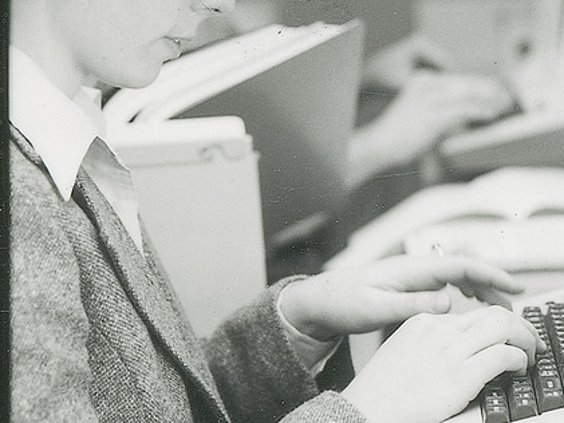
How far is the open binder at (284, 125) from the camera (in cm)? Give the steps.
Endpoints: (104, 114), (356, 114)
Physical size ~ 27.0 cm
Apparent size = 356 - 104 = 252 px
Focal length ~ 1100 px
Depth = focal length * physical size / apparent size = 1100 * 27.0 / 252 = 117.9 cm
